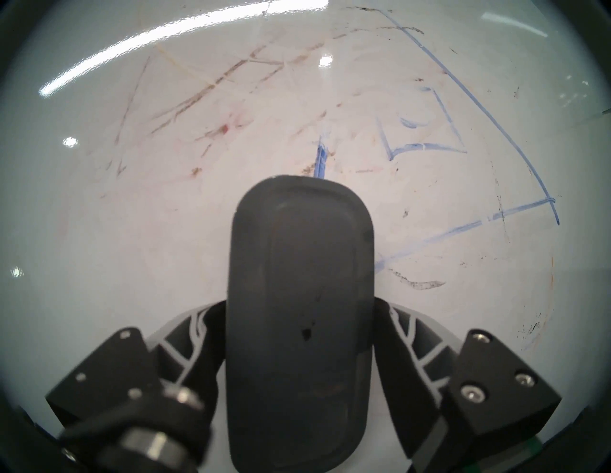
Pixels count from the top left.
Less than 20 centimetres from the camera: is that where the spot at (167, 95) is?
Yes
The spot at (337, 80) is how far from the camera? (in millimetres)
124 millimetres
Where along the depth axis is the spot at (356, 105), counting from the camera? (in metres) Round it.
0.12 metres
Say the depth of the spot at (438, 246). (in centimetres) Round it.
13 centimetres
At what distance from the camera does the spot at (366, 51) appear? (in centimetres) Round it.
13 centimetres
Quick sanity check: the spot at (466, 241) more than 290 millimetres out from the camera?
No
